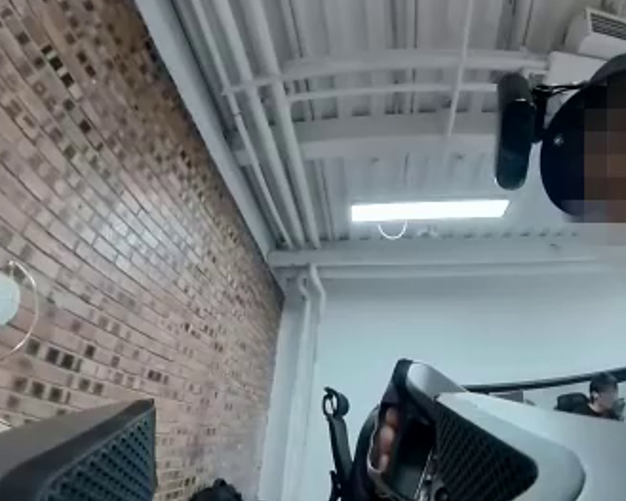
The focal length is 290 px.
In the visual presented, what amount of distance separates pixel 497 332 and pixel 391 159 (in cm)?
219.5

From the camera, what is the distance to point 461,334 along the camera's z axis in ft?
9.371

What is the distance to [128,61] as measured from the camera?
38.81 inches

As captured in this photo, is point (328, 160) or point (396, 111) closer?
point (396, 111)

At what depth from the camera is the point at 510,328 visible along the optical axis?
9.215ft

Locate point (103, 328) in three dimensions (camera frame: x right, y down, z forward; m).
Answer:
(-0.787, 0.294, 0.913)

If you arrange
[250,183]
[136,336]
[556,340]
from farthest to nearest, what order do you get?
[556,340] → [250,183] → [136,336]

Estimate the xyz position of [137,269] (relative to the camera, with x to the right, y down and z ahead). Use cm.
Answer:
(-75.5, 8.0, 112.1)

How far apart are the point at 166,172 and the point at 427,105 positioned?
1.823 metres

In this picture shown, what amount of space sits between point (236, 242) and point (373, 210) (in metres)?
1.061

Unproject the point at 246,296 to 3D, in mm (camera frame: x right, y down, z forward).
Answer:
(-550, 378, 2320)

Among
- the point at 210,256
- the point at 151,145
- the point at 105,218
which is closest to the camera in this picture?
the point at 105,218

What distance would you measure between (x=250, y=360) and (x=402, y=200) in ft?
5.902

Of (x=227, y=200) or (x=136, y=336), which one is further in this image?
(x=227, y=200)

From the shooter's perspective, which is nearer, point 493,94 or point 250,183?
point 493,94

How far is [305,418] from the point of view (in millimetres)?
2462

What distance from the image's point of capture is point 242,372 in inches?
85.67

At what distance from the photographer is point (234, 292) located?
83.30 inches

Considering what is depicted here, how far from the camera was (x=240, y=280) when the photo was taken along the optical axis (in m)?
2.228

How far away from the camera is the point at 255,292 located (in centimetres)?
253.7

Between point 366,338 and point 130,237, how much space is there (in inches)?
98.73

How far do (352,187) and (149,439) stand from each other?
2.736 meters

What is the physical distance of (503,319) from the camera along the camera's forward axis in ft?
9.419
